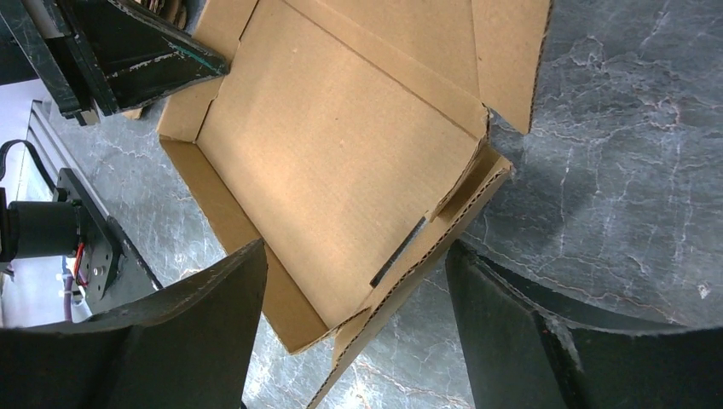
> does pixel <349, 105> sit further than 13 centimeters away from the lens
yes
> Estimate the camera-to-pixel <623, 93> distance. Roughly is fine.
Estimated at 13 centimeters.
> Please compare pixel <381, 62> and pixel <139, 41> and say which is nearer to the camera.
Pixel <381, 62>.
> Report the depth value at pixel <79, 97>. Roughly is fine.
Close to 20 centimeters.
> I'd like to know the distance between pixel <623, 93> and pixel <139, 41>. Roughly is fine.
It comes to 25 centimeters.
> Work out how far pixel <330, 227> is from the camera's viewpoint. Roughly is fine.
Close to 21 centimeters.
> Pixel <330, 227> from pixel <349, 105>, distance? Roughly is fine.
Approximately 7 centimeters.
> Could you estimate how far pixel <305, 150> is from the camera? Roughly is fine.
Depth: 22 centimeters.
